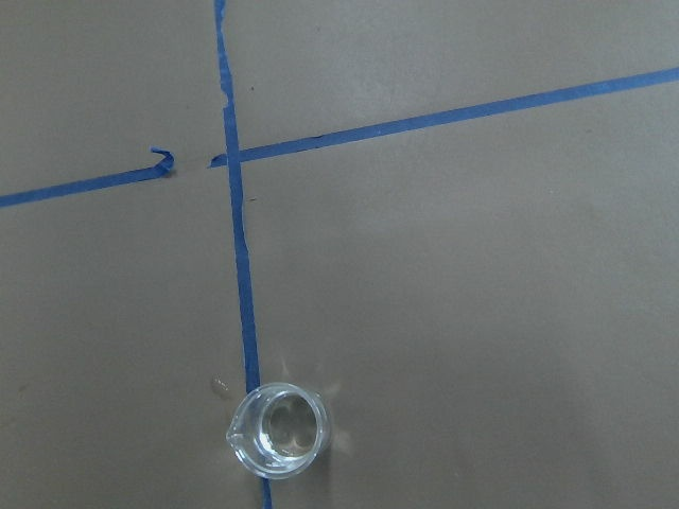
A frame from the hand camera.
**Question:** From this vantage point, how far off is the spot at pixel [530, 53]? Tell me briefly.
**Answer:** The z-distance from the camera to the spot at pixel [530, 53] is 37.8 centimeters.

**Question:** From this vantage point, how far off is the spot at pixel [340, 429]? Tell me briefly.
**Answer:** The z-distance from the camera to the spot at pixel [340, 429] is 32.2 centimeters.

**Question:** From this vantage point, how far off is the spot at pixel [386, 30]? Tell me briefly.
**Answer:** The z-distance from the camera to the spot at pixel [386, 30] is 39.7 centimeters.

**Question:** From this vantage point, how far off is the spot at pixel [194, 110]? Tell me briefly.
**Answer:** The z-distance from the camera to the spot at pixel [194, 110] is 39.5 centimeters.

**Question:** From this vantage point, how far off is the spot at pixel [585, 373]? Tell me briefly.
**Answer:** The z-distance from the camera to the spot at pixel [585, 373] is 31.6 centimeters.

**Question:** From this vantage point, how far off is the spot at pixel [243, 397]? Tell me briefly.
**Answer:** The z-distance from the camera to the spot at pixel [243, 397] is 33.2 centimeters.

